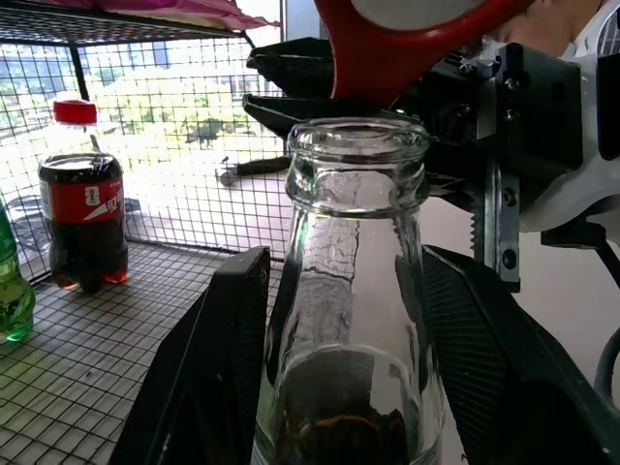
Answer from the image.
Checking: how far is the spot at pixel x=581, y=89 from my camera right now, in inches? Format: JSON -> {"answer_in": 4.7}
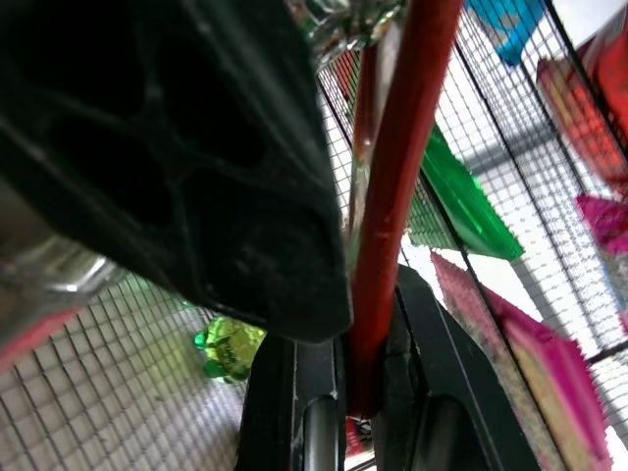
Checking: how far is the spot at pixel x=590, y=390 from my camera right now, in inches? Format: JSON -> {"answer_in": 6.8}
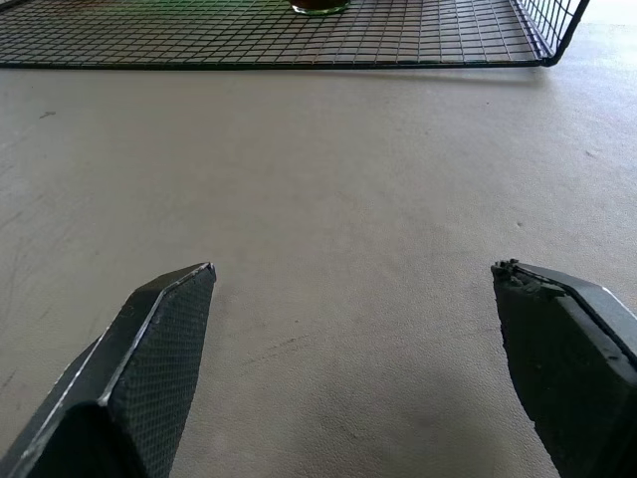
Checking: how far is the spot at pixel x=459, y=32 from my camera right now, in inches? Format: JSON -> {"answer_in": 10.8}
